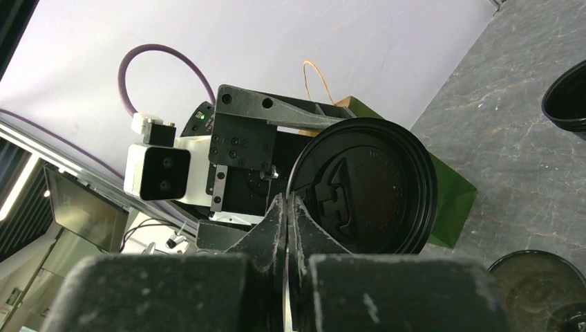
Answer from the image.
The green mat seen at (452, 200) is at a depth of 471 mm.
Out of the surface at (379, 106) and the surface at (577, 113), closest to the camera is the surface at (577, 113).
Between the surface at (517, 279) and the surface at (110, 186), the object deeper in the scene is the surface at (110, 186).
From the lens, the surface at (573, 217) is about 348 mm away.
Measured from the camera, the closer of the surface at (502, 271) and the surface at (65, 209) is the surface at (502, 271).
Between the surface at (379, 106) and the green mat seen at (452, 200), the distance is 441 mm.
